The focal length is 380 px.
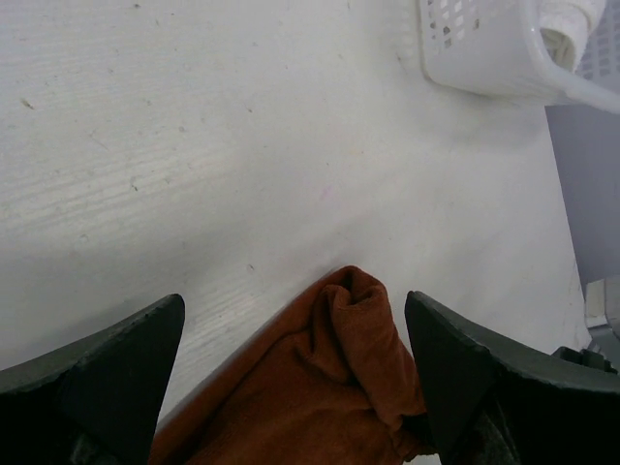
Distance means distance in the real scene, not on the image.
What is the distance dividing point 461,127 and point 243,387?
30.0cm

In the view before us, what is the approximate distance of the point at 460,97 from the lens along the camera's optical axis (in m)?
0.361

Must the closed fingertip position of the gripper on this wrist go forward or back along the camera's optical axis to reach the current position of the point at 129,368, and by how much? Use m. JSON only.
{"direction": "back", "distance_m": 0.047}

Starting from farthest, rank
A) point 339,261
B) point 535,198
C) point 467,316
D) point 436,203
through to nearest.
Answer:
point 535,198
point 467,316
point 436,203
point 339,261

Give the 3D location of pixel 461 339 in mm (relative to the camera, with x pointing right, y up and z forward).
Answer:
(37, -26, 96)

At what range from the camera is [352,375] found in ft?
0.791

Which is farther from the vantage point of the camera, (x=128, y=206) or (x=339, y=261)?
(x=339, y=261)

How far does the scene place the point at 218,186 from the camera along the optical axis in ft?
0.690

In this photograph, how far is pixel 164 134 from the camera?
0.193 meters

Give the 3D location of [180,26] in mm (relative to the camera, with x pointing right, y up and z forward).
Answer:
(-73, 112, 200)

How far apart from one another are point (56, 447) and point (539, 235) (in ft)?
1.634

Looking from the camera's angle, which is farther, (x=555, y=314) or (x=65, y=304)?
(x=555, y=314)

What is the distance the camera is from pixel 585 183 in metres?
0.527

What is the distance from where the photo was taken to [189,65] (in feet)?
0.664

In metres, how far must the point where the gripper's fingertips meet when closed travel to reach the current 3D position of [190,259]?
0.078

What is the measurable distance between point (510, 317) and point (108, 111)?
407mm

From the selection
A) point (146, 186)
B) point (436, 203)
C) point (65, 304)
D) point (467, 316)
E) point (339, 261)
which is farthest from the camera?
point (467, 316)

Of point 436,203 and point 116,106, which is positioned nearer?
point 116,106

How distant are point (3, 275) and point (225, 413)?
12.2 cm

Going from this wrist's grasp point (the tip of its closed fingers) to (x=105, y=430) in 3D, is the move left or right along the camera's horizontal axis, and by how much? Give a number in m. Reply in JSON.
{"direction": "left", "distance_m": 0.042}

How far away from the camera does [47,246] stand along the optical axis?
0.531ft

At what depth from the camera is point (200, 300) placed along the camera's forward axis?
0.201 metres

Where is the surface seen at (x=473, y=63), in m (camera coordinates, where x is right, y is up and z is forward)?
(0.118, 0.130, 0.282)

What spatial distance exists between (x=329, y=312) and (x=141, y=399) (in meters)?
0.141

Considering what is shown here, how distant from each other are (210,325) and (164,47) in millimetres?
149

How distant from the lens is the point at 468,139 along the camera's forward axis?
1.199 ft

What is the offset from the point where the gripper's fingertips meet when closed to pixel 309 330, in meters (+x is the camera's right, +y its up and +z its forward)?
(0.004, -0.035, 0.088)
